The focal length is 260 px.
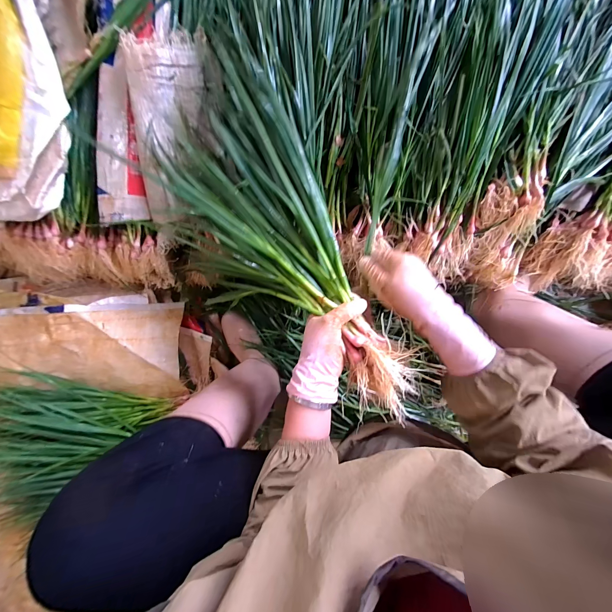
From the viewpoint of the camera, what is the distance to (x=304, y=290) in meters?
0.38

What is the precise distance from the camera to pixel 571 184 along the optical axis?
19.52 inches

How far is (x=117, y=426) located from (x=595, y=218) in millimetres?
1139

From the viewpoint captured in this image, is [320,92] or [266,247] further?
[320,92]

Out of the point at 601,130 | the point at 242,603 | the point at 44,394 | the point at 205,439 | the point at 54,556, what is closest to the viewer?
the point at 242,603

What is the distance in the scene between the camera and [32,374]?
2.107 feet

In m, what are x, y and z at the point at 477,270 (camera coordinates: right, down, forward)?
(0.365, -0.075, 0.563)

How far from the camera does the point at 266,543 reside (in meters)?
0.20

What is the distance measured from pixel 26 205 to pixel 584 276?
1105 mm

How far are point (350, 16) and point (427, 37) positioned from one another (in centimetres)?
13.0

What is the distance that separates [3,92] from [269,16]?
49.3cm

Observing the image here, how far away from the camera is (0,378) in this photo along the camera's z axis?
2.154 feet

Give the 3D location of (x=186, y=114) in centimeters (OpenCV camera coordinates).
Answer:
(-22.1, -35.2, 48.7)

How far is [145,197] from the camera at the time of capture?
506 mm

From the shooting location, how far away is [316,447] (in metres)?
0.33

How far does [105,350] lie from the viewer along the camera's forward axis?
627 millimetres

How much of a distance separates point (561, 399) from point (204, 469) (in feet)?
1.37

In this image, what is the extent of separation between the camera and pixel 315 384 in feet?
1.09

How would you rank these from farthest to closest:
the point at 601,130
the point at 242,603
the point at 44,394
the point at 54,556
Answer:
the point at 44,394, the point at 601,130, the point at 54,556, the point at 242,603

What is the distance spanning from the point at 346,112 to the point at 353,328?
365 mm

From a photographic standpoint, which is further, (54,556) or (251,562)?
(54,556)

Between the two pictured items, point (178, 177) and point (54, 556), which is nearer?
point (54, 556)

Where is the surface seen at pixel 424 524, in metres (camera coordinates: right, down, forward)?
(0.089, 0.164, 0.198)
